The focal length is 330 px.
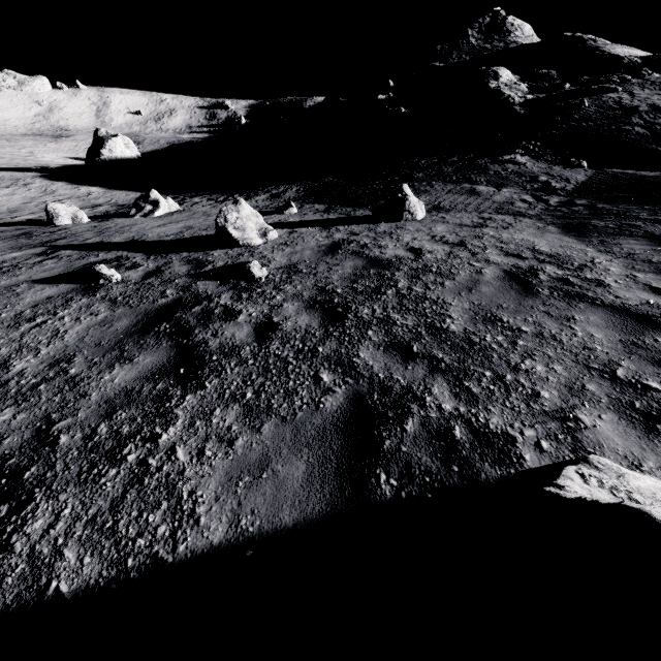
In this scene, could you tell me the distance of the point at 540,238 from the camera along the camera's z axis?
7.67 meters

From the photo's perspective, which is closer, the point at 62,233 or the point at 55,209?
the point at 62,233

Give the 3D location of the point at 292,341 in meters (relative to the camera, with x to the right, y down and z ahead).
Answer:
(-0.51, 0.15, 4.51)

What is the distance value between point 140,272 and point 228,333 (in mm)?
4070

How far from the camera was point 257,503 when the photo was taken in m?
2.59

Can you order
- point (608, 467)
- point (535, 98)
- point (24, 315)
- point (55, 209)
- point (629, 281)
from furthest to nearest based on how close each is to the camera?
1. point (535, 98)
2. point (55, 209)
3. point (24, 315)
4. point (629, 281)
5. point (608, 467)

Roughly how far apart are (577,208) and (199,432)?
12093 mm

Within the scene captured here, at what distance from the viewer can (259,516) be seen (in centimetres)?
250

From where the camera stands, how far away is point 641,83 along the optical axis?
25406 millimetres

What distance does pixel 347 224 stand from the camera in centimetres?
1043

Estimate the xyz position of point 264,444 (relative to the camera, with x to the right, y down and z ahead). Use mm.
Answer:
(-608, 1058, 3064)

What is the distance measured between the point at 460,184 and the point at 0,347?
15641 millimetres

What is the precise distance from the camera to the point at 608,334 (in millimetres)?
3990

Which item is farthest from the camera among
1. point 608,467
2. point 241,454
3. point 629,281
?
point 629,281

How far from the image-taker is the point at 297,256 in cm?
759

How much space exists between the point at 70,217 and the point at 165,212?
3659 millimetres

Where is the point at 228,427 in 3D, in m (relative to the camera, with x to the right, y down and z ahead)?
(-1.01, 0.96, 3.28)

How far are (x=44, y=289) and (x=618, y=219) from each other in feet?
43.5

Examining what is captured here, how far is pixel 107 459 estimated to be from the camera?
10.0 ft

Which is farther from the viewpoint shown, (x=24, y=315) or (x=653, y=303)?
(x=24, y=315)

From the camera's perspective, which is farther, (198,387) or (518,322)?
(518,322)

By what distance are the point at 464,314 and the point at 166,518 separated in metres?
4.14

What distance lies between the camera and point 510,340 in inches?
159
